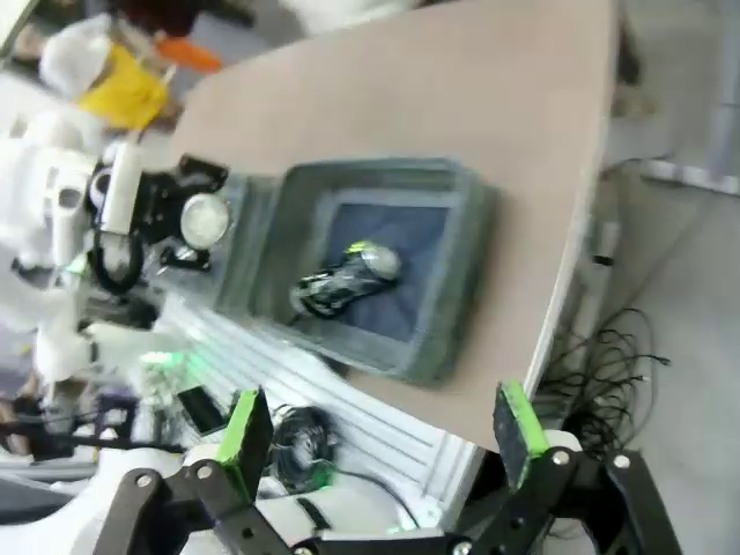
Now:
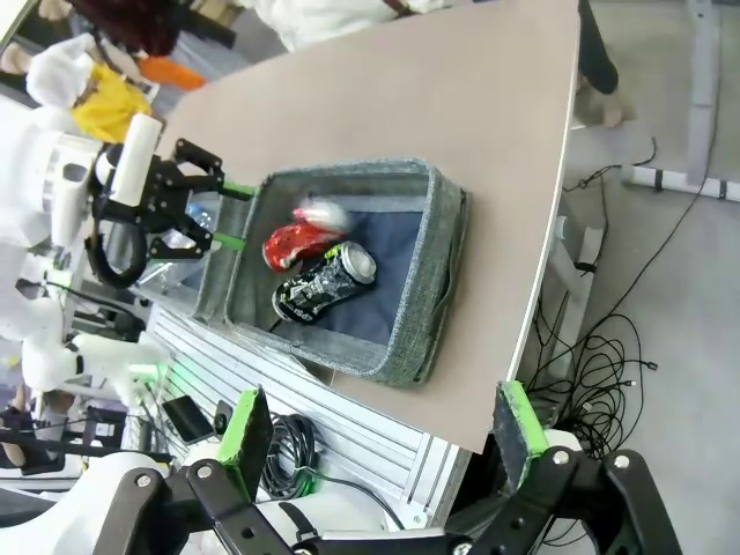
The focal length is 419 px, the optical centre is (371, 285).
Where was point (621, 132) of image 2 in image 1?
[641, 125]
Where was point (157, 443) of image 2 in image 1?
[171, 433]
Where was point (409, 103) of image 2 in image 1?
[434, 96]
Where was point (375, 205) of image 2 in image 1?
[401, 199]
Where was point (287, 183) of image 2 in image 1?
[310, 175]
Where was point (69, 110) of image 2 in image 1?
[84, 95]
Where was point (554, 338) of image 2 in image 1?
[568, 331]
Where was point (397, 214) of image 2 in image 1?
[423, 209]
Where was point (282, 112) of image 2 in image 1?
[302, 101]
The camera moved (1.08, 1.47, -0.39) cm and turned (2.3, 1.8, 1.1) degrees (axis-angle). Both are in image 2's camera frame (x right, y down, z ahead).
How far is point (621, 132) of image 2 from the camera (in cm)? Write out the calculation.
In image 1: (641, 125)
Lens distortion: too large to triangulate
Estimated depth ≈ 119.2 cm
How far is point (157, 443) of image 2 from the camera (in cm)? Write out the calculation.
In image 1: (171, 433)
Lens distortion: too large to triangulate
Estimated depth ≈ 98.7 cm
